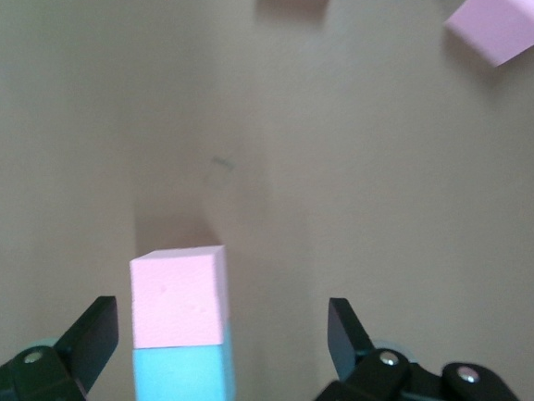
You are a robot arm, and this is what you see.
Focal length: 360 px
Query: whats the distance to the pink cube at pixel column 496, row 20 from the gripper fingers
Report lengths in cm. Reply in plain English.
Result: The pink cube at pixel column 496, row 20 is located 29.5 centimetres from the end effector's fingertips.
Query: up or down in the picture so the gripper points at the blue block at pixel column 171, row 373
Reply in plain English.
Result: In the wrist camera image, pointing straight at the blue block at pixel column 171, row 373 requires the gripper to move down.
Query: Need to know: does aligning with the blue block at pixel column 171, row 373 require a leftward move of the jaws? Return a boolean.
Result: true
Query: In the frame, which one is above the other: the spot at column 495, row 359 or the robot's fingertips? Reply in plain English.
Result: The robot's fingertips appear above the spot at column 495, row 359 in the frame.
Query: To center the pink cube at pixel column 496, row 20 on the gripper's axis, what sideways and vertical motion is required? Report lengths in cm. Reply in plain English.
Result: To line the gripper up with the pink cube at pixel column 496, row 20 in its own frame, it should move 20.2 centimetres right and 17.6 centimetres up.
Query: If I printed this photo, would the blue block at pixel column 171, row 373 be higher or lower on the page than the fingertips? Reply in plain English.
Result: In the photo, the blue block at pixel column 171, row 373 appears lower than the fingertips.
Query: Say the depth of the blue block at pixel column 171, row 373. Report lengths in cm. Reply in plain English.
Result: Measured from the camera, the blue block at pixel column 171, row 373 is 23.9 centimetres away.
